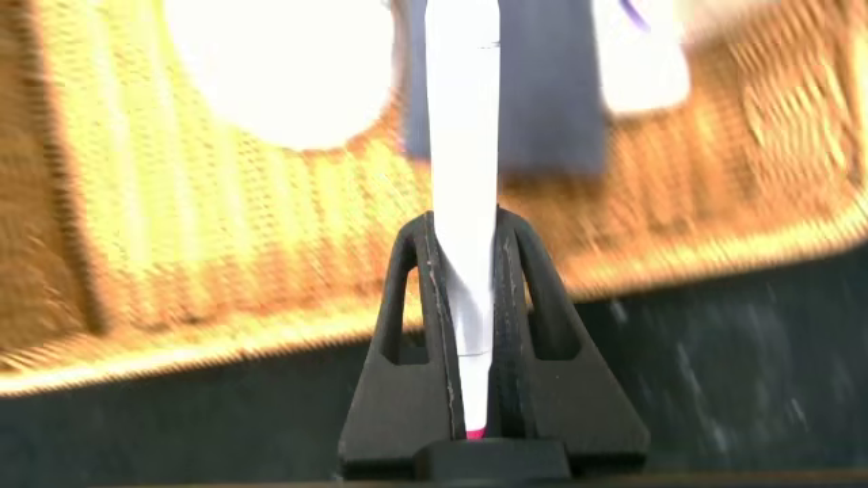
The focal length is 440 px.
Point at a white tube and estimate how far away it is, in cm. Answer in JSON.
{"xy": [463, 21], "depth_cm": 8.6}
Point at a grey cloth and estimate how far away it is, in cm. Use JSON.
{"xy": [552, 117], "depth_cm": 18.4}
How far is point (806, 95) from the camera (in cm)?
18.9
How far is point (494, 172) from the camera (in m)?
0.102
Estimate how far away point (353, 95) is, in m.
0.223
